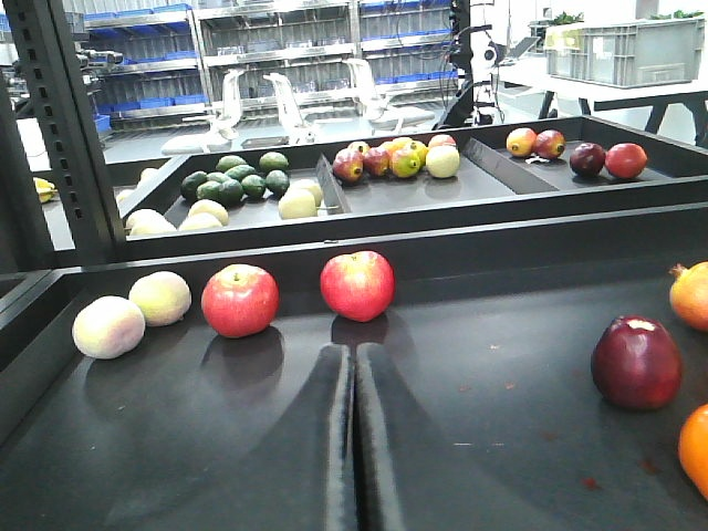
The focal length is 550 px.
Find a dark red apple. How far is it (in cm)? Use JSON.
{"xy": [635, 365], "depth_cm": 49.0}
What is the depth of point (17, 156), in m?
0.844
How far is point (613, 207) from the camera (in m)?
0.938
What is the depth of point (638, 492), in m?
0.432
